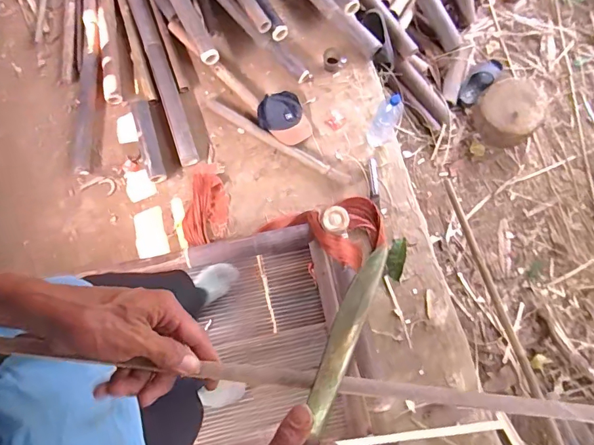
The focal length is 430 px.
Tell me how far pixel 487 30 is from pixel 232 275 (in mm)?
1648

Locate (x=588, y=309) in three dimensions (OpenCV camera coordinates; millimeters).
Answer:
(1146, 342, 1786)

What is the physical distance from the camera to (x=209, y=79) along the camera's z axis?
5.614 feet

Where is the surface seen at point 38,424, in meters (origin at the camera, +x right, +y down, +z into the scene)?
(-0.235, 0.183, 0.376)

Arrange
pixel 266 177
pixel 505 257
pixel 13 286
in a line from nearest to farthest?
pixel 13 286 → pixel 266 177 → pixel 505 257

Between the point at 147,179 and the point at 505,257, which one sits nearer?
the point at 147,179

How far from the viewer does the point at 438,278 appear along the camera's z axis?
1618 mm

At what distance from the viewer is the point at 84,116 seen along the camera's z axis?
169.5 cm

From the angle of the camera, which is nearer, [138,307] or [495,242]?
[138,307]

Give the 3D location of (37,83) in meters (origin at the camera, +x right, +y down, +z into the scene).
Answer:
(-1.107, -0.592, 1.721)

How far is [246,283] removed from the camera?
4.193 ft

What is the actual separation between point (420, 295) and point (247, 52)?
46.15 inches

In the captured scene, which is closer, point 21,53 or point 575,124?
point 21,53

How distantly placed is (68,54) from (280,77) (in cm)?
90.3

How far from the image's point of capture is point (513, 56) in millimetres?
1977

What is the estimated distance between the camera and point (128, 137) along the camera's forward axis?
5.450 feet

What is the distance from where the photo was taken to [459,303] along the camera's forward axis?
1802 millimetres

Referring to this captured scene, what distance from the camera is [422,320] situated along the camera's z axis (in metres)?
1.558

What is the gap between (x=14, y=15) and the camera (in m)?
1.737

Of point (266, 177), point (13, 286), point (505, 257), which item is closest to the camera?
point (13, 286)

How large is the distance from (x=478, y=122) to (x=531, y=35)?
1.592ft

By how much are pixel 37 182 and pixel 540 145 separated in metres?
2.115

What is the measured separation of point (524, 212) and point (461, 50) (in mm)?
752
